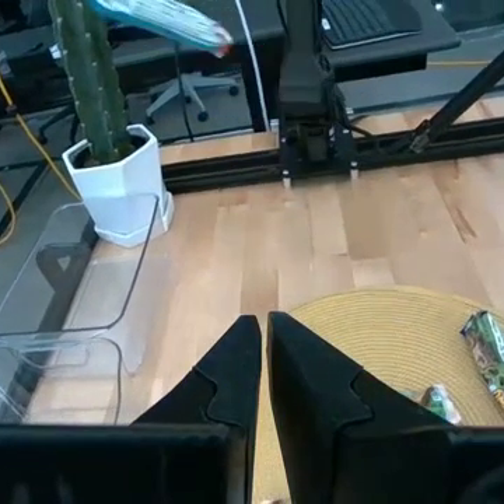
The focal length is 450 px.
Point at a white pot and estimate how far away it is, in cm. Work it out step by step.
Position in the image: (129, 177)
Endpoints: (86, 203), (160, 170)
Size in the image = √((160 - 86)² + (203 - 170)²) = 81 px
True size ≈ 12.0 cm
Depth = focal length · true size / size in the image = 450 · 12.0 / 81 = 66.7 cm
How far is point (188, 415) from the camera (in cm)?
6.0
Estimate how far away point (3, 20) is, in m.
3.397
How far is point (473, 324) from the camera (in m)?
0.456
